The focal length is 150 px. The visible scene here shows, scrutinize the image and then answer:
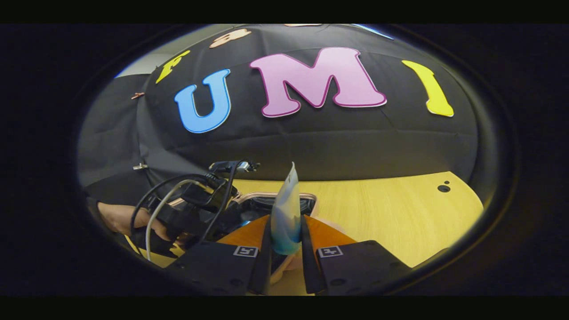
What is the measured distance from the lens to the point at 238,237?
90mm

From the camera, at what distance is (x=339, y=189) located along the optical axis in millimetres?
438

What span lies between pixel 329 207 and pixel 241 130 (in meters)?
0.409

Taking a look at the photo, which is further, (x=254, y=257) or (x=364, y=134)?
(x=364, y=134)

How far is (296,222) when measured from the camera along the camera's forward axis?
11.0cm

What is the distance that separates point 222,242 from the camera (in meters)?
0.077

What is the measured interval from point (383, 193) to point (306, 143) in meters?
0.307

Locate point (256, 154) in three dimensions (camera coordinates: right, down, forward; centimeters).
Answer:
(-10.5, -4.0, 51.6)

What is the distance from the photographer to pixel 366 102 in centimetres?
32.0

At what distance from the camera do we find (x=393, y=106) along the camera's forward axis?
0.293 meters

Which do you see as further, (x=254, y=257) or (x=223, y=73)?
(x=223, y=73)

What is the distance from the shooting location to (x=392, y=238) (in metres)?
0.190

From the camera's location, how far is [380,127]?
1.113ft

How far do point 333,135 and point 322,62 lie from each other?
265 millimetres

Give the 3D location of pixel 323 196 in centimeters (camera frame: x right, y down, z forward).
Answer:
(11.9, 11.7, 41.8)

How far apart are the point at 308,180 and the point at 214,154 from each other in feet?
1.337

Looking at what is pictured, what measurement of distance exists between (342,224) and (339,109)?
0.345 m

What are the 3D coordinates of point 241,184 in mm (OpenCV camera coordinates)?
(-189, 103, 581)

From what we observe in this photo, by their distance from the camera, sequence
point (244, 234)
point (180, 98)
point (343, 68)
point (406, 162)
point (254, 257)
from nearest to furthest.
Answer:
point (254, 257) < point (244, 234) < point (343, 68) < point (406, 162) < point (180, 98)

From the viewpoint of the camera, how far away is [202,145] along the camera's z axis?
0.549m

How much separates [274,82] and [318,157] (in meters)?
0.313

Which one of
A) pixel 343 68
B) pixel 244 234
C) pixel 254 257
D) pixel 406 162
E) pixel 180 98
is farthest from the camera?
pixel 180 98

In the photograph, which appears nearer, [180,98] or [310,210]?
[310,210]
